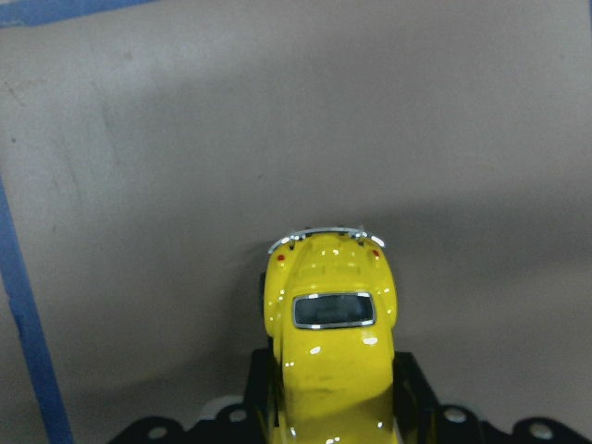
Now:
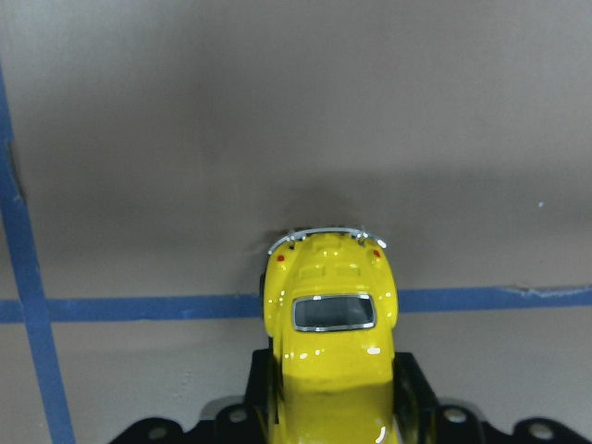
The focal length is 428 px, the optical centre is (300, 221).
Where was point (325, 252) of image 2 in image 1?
moved
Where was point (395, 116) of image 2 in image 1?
hidden
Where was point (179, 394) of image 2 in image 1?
out of view
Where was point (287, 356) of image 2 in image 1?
moved
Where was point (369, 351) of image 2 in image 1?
moved
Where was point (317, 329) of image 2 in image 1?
moved
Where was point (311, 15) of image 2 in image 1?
hidden
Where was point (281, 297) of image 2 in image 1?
moved
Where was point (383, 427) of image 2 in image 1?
moved
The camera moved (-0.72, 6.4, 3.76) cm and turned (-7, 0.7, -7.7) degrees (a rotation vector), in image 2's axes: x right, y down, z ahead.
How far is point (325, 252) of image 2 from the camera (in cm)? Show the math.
Match in image 1: it moved, so can't triangulate
Depth by eye ≈ 14.2 cm
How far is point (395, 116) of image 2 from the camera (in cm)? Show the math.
Match in image 1: hidden, so can't triangulate
Depth by eye ≈ 15.3 cm
